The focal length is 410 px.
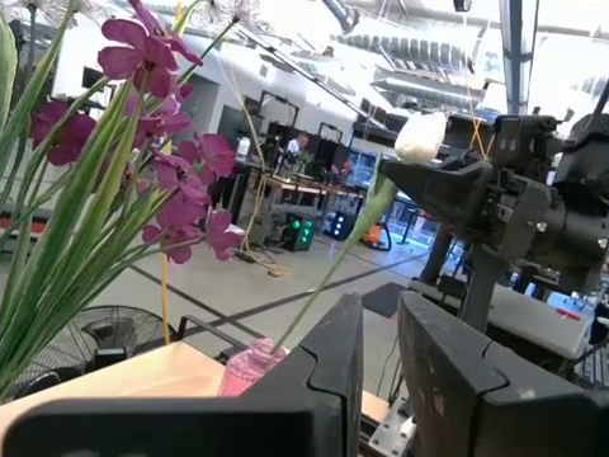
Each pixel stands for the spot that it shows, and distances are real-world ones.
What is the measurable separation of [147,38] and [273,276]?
376.2 cm

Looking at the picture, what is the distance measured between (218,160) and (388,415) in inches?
23.32

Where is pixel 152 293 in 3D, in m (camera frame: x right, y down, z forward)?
(-1.022, 0.445, 2.872)

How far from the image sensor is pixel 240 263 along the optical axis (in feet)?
13.108

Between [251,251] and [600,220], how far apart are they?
4133 millimetres

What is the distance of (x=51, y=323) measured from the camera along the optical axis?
7.76 inches

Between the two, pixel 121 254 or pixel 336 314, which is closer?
pixel 336 314

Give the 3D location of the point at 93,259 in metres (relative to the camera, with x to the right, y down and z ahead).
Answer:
(-0.101, 0.015, 0.205)

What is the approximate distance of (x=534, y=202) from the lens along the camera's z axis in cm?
28.0

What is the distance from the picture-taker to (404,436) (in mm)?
637

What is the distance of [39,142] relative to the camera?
0.683 ft

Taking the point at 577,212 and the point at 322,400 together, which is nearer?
the point at 322,400

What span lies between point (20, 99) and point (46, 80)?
15 mm

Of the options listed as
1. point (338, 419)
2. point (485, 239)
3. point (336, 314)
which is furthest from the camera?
point (485, 239)

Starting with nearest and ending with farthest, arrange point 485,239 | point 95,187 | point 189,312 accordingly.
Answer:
point 95,187 < point 485,239 < point 189,312

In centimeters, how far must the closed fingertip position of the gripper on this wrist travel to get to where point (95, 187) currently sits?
14.7

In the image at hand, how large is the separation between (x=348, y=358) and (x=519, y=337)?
41.93 inches

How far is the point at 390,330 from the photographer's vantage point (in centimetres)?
326.6

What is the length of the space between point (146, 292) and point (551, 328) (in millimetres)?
2517

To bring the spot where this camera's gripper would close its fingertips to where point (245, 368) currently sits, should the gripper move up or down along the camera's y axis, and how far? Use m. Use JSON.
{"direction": "down", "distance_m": 0.097}

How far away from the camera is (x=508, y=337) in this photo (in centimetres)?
98.1

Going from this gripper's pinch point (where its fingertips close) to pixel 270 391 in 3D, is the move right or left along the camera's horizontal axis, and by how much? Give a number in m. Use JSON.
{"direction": "left", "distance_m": 0.024}

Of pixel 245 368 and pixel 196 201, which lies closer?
pixel 196 201

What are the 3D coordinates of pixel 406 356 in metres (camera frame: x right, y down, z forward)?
(0.024, 0.029, 0.093)

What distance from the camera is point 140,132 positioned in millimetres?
197

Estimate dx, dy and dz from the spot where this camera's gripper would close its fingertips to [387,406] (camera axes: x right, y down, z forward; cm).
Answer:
(13.6, 31.1, 63.9)

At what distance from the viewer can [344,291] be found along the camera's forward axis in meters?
3.888
